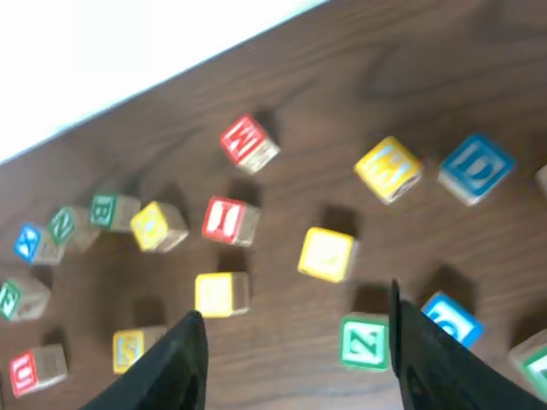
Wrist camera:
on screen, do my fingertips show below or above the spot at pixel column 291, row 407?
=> above
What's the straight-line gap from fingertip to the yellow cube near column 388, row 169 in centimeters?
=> 17.0
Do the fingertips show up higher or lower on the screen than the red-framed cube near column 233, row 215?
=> lower
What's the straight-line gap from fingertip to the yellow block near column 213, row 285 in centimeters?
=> 18.8
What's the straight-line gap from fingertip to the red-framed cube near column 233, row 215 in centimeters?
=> 18.9
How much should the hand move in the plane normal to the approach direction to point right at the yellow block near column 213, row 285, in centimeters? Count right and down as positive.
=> -5.7, 9.7
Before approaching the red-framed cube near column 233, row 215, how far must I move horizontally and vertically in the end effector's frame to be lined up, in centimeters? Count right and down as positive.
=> -4.3, 5.2
